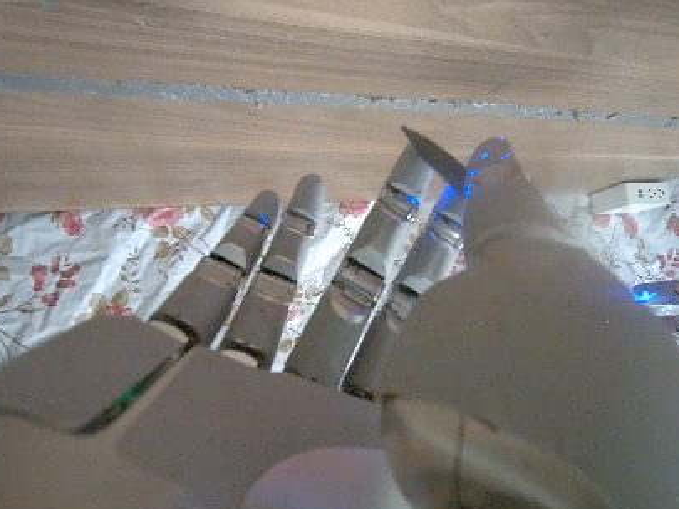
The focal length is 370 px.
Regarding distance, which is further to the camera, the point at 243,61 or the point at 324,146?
the point at 324,146

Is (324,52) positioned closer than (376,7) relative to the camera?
No

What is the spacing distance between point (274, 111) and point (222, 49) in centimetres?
8.0

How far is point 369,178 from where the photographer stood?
1.698 feet

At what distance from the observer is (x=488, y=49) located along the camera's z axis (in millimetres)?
293

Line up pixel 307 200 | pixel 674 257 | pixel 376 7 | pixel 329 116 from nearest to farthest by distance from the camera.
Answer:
pixel 307 200, pixel 376 7, pixel 329 116, pixel 674 257

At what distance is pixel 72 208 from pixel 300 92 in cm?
33.2

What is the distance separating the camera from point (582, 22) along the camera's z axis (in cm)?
28.3

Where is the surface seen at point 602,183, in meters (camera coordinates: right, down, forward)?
(0.507, -0.125, 0.747)

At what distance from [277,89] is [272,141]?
0.081 m

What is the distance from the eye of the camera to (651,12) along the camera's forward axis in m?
0.285

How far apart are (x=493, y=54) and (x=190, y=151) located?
0.896 feet

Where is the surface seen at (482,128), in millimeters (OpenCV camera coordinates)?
(154, -126, 423)

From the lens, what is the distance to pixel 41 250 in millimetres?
455

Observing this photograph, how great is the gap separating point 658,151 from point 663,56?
1.100 feet

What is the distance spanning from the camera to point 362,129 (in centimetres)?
38.2

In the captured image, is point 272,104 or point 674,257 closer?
point 272,104

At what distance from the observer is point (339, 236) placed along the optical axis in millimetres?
594

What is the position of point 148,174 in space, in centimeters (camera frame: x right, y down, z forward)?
(-20.3, -7.7, 40.0)

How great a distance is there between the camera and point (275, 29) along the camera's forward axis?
0.240 meters

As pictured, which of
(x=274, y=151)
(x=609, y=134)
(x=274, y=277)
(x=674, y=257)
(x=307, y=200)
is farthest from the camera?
(x=674, y=257)

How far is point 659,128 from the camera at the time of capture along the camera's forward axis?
51.0cm

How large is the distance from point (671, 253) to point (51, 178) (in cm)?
114.4
